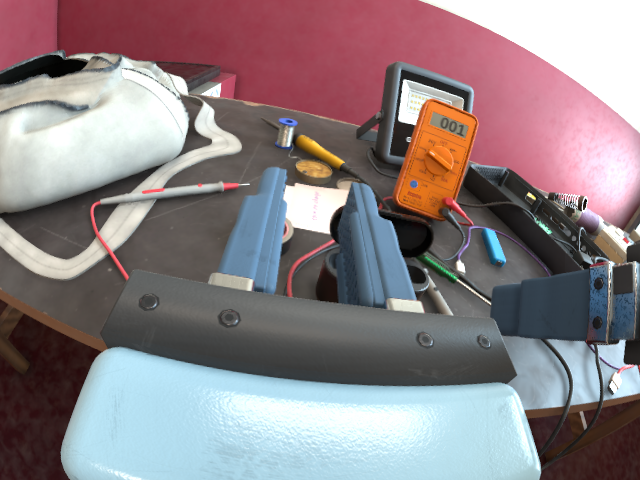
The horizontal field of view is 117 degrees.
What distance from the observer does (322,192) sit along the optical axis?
1.166ft

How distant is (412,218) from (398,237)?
0.078ft

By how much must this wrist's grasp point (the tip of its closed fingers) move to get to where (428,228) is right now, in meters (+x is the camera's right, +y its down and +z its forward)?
(0.087, 0.011, 0.079)

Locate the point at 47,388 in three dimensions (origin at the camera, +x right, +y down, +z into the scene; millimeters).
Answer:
(-868, 473, 644)

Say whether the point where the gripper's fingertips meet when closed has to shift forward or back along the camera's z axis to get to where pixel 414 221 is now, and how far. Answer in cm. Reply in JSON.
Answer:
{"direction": "forward", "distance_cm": 7.0}

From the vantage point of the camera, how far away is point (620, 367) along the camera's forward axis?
0.23 metres

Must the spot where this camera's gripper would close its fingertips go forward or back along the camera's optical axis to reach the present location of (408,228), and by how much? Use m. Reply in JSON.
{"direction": "forward", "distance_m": 0.084}

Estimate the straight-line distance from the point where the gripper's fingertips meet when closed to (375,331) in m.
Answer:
0.10

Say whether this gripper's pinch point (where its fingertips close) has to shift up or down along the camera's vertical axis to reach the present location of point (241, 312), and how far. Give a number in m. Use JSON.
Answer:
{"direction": "down", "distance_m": 0.035}

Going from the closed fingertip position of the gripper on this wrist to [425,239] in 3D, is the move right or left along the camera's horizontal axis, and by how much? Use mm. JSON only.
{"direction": "right", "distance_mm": 87}

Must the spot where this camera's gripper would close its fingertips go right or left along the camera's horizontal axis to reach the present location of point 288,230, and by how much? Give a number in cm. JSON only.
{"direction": "left", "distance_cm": 2.4}

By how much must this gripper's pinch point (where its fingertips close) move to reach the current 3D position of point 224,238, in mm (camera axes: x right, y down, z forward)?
(-81, 18, 115)

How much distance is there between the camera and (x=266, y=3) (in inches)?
40.96

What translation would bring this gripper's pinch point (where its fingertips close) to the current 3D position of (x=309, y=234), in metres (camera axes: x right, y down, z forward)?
(-0.007, 0.014, 0.144)

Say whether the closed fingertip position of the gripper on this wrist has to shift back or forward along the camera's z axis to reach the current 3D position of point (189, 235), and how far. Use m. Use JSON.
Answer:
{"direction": "forward", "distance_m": 0.107}

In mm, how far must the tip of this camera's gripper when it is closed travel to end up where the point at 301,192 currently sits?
198

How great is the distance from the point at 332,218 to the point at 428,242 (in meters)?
0.08

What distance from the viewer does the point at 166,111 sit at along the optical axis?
30.1cm

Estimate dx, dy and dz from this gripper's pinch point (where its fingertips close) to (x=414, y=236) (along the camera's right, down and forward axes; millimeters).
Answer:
(78, 17, 88)
